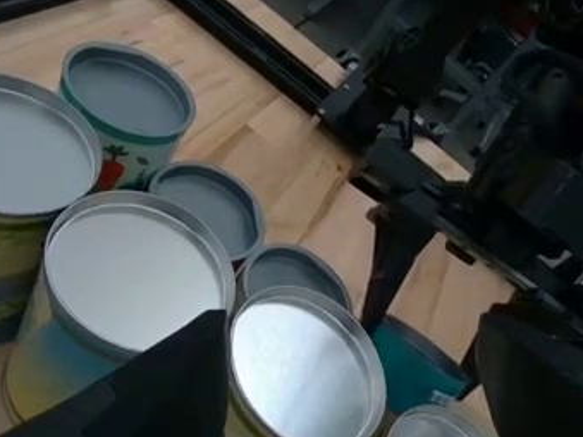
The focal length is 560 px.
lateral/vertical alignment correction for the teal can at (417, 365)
right 4.9 cm, then down 11.8 cm
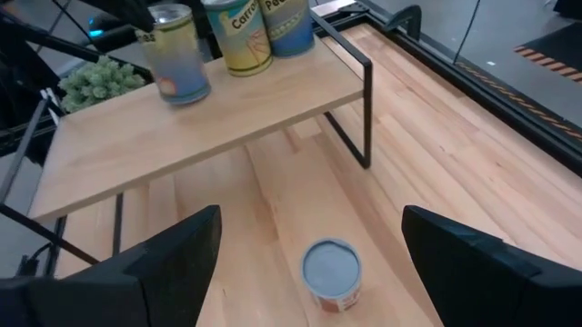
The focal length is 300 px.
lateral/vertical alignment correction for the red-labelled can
right 3.5 cm, then down 15.8 cm
